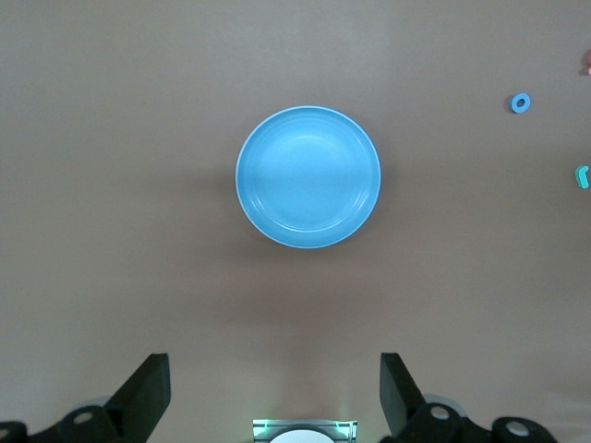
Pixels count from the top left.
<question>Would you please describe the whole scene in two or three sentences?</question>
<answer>A blue dish rests on a plain grey-brown surface, with a few small colourful items near the right edge. Two dark gripper fingers reach in from the bottom corners, and a pale object with a greenish, shiny border sits between them at the bottom edge.</answer>
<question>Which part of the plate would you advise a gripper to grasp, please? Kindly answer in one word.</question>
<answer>Rim</answer>
<question>Which is farther from the spot the photo was taken from, the spot at <258, 329> or the spot at <166, 50>?</question>
<answer>the spot at <258, 329></answer>
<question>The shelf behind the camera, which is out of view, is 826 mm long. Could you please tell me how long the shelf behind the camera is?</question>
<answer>826 mm</answer>
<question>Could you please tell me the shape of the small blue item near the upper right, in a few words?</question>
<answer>A ring with a hole</answer>
<question>If you measured straight from the spot at <547, 263> to the blue plate at <307, 176> with a ruler, what would you get?</question>
<answer>40.4 centimetres</answer>
<question>How far into the scene is the blue plate at <307, 176>, counting from the camera?</question>
<answer>50.2 centimetres</answer>
<question>Give me the range from the camera to the spot at <91, 164>.</question>
<answer>49.7 centimetres</answer>
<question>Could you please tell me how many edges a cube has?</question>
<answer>Twelve edges</answer>
